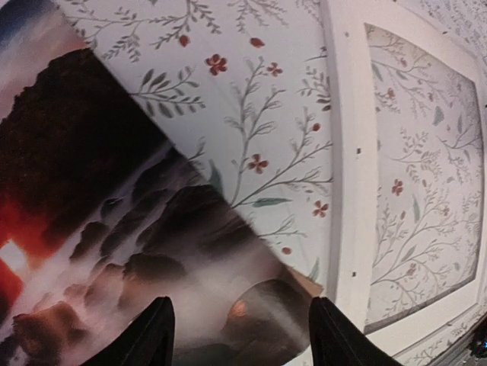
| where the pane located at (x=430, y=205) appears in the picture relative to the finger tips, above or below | above |
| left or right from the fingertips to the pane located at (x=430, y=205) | right |
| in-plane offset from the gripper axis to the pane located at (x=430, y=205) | right 20.9 centimetres, down 4.0 centimetres |
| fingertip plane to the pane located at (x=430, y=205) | 13.8 centimetres |
